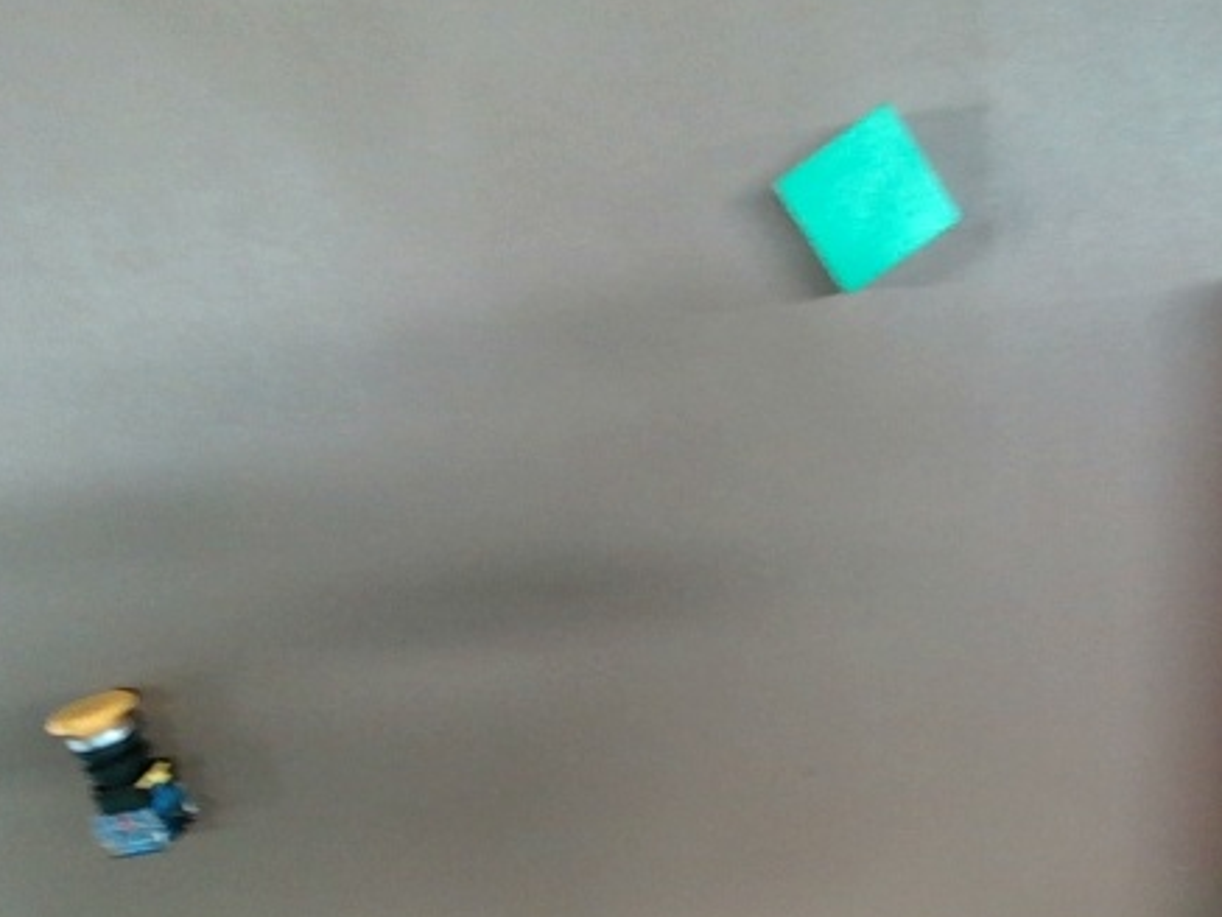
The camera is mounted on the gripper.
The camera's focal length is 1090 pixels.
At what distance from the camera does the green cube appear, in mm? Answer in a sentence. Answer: In camera coordinates, the green cube has a depth of 386 millimetres.
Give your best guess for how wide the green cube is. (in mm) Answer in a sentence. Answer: In reality, the green cube is 50 millimetres wide.
